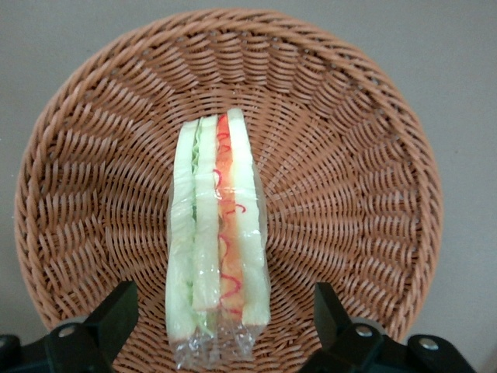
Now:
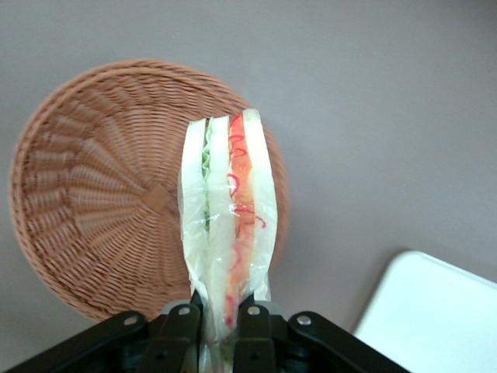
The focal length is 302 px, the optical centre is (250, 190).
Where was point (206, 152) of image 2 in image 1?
moved
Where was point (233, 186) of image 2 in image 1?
moved
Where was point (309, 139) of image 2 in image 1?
[443, 163]
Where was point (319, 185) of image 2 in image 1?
[446, 226]
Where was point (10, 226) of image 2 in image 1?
[5, 232]
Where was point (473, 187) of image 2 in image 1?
out of view
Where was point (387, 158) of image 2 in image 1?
out of view
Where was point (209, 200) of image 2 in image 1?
moved
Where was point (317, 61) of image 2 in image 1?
[473, 57]
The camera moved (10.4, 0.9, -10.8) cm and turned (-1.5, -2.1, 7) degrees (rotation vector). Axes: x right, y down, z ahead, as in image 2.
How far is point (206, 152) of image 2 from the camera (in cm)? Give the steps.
Same point in image 1: it moved, so can't triangulate
Depth ≈ 17.6 cm
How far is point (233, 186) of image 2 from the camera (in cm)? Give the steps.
Same point in image 1: it moved, so can't triangulate
Depth ≈ 15.8 cm
